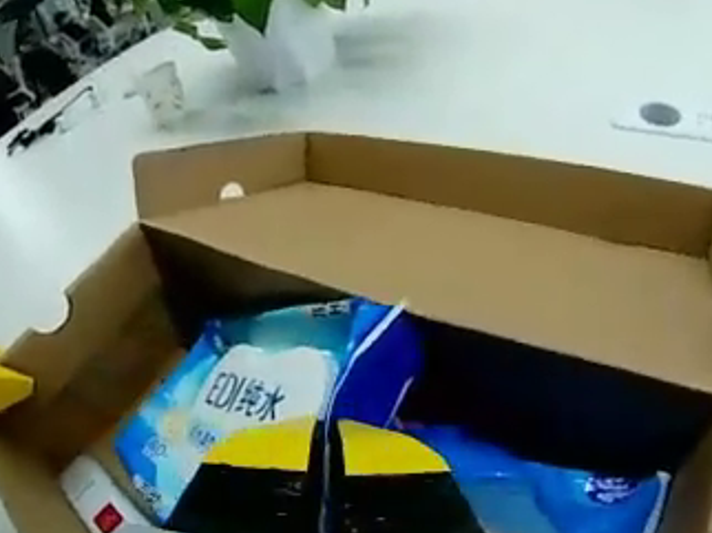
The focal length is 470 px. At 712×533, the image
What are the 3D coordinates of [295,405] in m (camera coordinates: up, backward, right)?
(-0.046, -0.147, -0.019)

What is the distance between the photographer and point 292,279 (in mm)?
186

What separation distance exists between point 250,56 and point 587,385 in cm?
56.3

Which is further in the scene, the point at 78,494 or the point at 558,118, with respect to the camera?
the point at 558,118

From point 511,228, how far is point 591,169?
0.191 feet

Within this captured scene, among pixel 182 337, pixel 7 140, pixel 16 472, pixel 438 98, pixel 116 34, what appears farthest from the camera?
pixel 116 34

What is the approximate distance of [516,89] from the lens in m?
0.42

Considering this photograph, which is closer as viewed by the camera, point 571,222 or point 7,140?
point 571,222

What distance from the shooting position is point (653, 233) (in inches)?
8.86

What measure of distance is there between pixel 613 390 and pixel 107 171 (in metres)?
0.63

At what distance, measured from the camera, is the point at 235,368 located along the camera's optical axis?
0.17 m

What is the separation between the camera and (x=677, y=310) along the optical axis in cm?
15.1

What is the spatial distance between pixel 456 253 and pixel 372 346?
3.68 inches

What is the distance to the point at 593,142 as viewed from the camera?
33.2 cm

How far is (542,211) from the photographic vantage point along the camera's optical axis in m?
0.26

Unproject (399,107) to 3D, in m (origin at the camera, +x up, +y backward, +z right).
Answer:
(0.161, -0.457, 0.046)

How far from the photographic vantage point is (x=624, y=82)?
0.38m

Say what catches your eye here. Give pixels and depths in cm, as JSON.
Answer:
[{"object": "pack", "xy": [257, 394], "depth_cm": 15.5}]
